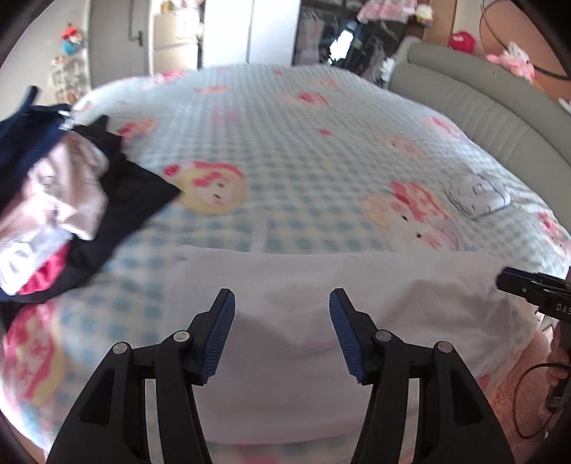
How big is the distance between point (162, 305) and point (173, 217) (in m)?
0.117

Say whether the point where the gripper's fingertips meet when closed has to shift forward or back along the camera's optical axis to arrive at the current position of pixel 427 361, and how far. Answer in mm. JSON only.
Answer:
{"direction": "back", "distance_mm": 71}

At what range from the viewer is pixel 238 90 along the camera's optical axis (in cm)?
63.9

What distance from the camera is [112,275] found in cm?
17.3

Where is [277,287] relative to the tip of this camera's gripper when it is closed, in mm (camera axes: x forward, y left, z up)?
(40, 2, -5)

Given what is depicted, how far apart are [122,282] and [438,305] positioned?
308 mm

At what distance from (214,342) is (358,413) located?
0.127 meters

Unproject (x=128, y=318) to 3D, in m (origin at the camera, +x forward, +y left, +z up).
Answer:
(0.141, 0.125, -0.067)

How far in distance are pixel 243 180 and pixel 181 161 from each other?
122 mm

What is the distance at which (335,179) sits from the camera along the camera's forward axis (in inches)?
13.39

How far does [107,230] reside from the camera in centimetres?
19.3

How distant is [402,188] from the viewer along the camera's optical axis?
36.3cm

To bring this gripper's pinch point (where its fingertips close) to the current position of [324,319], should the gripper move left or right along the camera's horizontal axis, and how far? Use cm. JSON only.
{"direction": "right", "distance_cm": 3.4}

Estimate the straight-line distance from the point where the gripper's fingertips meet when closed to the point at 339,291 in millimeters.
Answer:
38

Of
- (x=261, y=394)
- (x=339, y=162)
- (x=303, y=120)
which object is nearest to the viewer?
(x=261, y=394)

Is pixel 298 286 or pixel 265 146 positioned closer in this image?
pixel 298 286

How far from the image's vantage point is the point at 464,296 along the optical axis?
0.173 metres

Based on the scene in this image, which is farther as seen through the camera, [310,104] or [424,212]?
[310,104]

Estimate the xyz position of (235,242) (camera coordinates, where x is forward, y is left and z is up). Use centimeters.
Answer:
(22.7, 4.7, -0.6)

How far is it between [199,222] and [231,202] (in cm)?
5.3

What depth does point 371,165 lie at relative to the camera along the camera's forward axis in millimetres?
397

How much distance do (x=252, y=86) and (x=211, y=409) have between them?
88.7 centimetres

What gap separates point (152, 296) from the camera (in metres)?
0.167

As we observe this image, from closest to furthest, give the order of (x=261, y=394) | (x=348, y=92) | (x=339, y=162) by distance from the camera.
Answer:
(x=261, y=394), (x=339, y=162), (x=348, y=92)

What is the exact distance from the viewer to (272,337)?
14.3cm

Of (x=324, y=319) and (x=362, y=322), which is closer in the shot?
(x=362, y=322)

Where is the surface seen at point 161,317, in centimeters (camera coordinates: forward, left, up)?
(15.4, 9.8, -6.6)
